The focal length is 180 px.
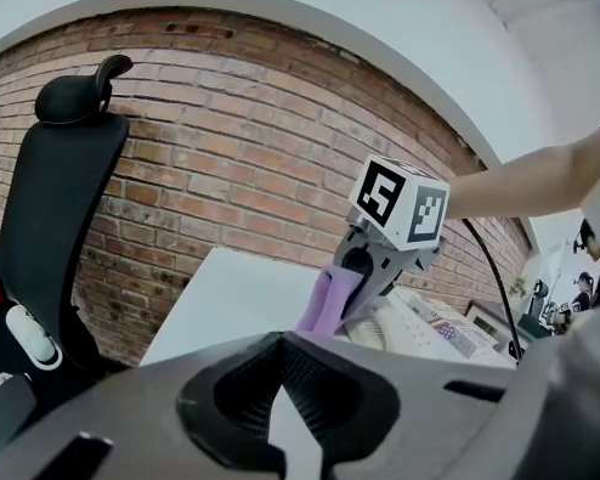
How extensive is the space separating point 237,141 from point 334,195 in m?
0.317

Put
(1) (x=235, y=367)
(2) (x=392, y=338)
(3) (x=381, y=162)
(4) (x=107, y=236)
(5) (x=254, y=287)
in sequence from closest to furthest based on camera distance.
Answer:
1. (1) (x=235, y=367)
2. (3) (x=381, y=162)
3. (2) (x=392, y=338)
4. (5) (x=254, y=287)
5. (4) (x=107, y=236)

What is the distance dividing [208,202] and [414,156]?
0.713 meters

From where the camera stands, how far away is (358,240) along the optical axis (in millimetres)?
237

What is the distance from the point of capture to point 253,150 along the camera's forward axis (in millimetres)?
455

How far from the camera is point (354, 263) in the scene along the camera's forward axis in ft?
0.836

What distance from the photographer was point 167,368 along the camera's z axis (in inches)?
2.01

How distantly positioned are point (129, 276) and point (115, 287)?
84 mm

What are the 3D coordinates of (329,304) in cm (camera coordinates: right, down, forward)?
(3.5, 7.4, 20.6)

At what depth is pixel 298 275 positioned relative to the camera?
0.498 metres

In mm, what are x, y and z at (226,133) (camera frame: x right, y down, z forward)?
(-190, -288, 424)

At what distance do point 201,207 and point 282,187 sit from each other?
0.765ft

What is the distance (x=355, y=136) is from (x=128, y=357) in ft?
4.009

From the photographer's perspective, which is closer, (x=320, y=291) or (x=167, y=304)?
(x=320, y=291)

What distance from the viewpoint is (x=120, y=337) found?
0.471m

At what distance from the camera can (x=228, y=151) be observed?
0.438 m

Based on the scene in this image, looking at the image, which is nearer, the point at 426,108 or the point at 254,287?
the point at 254,287

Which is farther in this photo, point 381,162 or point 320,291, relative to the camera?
point 320,291

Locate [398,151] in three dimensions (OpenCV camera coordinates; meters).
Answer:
(0.346, -0.304, 0.571)

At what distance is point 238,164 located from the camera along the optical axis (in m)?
0.454

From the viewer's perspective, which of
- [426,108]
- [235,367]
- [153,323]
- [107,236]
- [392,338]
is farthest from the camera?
[426,108]

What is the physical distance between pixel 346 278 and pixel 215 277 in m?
0.251

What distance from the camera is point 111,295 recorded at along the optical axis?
1.403 feet
